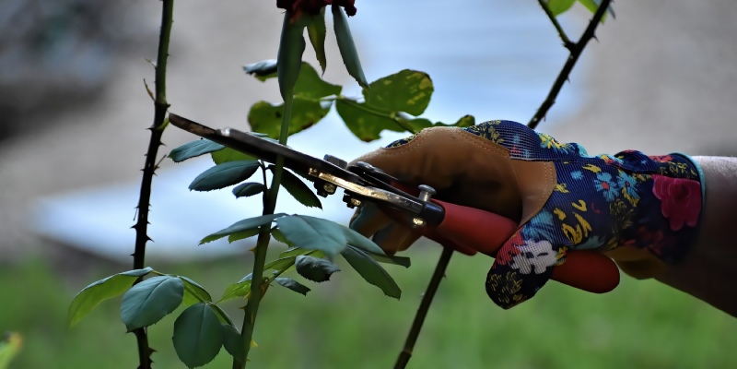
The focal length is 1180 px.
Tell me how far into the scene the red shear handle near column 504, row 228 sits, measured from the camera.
53.7 cm from the camera.

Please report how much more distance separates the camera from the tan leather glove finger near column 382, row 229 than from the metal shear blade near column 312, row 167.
10.0 cm behind.

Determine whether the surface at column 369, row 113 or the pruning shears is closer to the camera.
The pruning shears, by the look of it.

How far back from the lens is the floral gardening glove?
Its depth is about 53.2 cm.

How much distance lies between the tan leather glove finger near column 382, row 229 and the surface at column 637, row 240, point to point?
I get 12.5 cm.

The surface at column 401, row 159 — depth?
55.7 cm.

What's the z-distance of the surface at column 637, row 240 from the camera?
It's roughly 57.9 cm from the lens.

